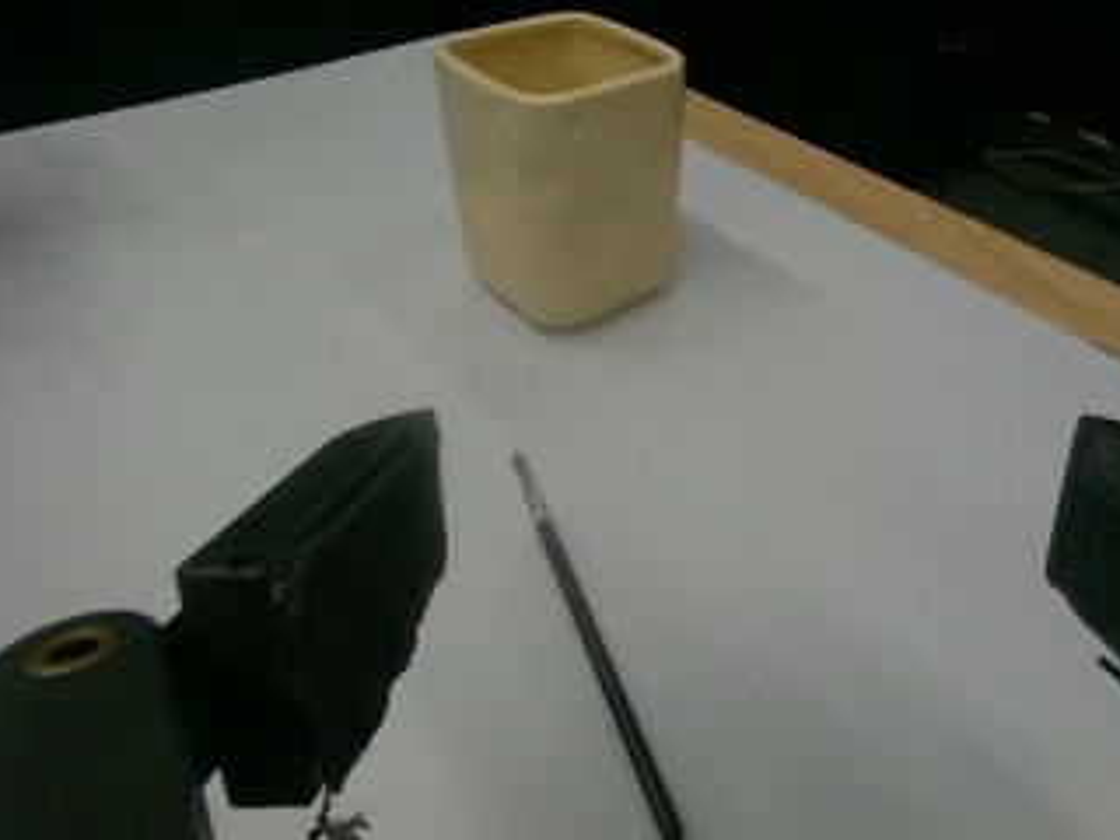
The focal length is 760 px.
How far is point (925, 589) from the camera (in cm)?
26.2
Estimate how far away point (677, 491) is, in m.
0.289
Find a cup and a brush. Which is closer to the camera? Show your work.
Cup: at (565, 162), depth ~ 28.8 cm
Brush: at (593, 638), depth ~ 24.3 cm
Comparison: 24.3 < 28.8
Closer: brush
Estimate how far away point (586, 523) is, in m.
0.277
